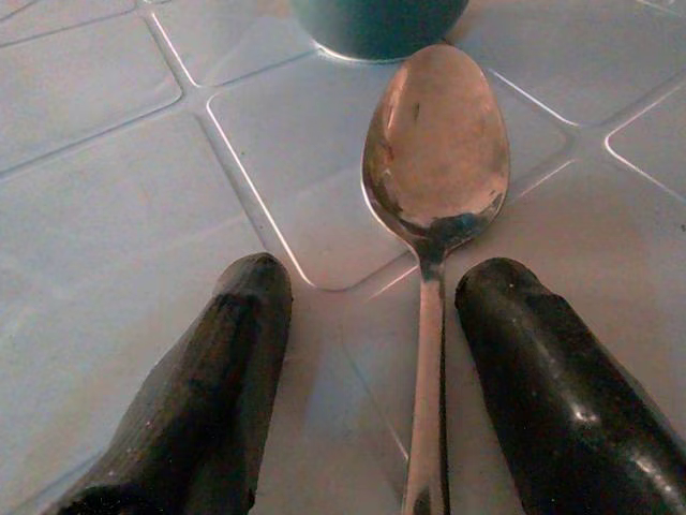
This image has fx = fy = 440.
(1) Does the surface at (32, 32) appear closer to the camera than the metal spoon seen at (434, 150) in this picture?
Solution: no
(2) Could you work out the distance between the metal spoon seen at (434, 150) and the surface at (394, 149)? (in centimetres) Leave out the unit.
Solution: 1.1
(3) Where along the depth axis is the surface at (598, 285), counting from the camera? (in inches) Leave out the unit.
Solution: 4.0
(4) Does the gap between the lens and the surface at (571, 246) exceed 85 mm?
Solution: yes
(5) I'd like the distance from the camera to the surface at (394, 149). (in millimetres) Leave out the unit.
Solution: 119
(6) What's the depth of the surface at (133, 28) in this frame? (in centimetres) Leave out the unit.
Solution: 19.5
